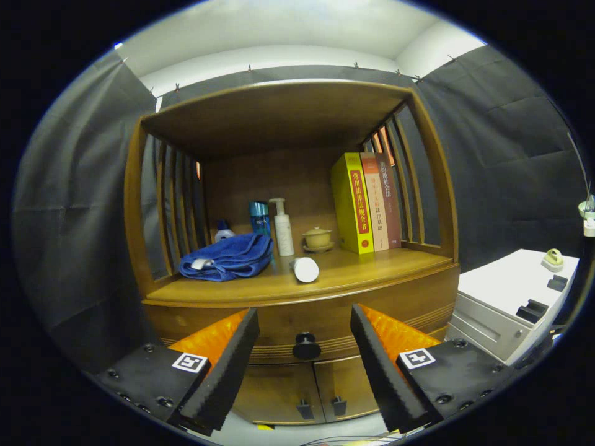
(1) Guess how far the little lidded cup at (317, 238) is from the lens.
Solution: Approximately 56.5 cm
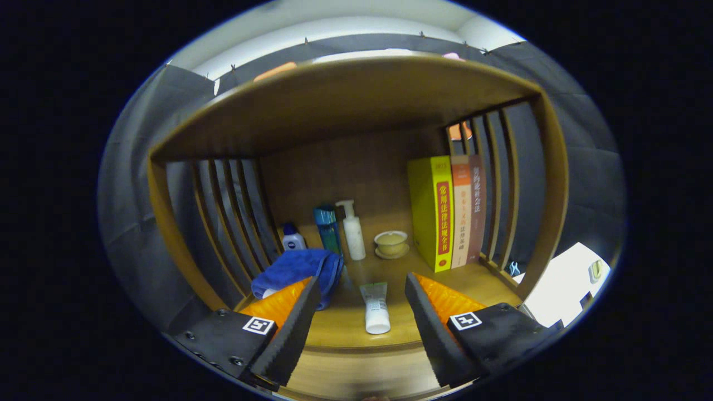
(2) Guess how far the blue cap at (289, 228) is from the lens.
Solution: Approximately 48.5 cm
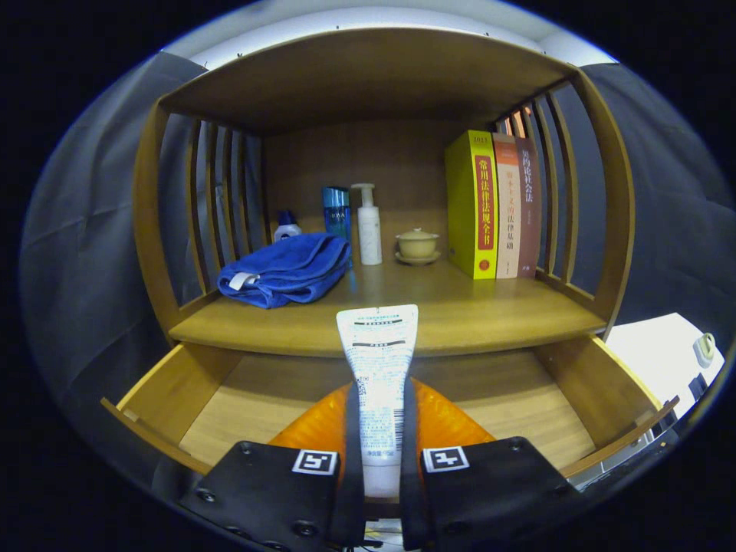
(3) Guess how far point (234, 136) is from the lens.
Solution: Approximately 41.0 cm
